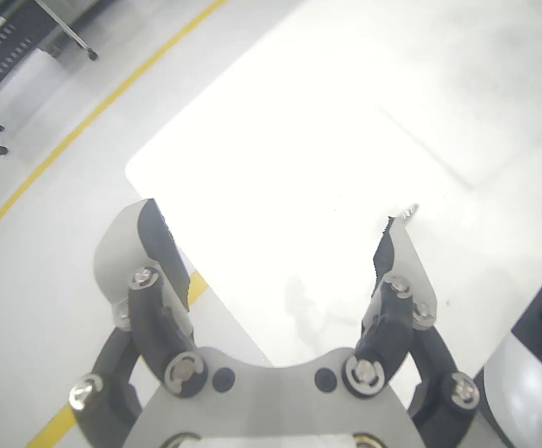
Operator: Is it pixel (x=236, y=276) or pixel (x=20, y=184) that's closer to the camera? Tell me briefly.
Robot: Pixel (x=236, y=276), by the look of it.
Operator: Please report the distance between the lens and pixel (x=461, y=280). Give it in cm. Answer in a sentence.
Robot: The camera is 29.1 cm from pixel (x=461, y=280).
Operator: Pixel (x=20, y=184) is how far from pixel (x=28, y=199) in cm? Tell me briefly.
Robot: 20.2 cm or so.
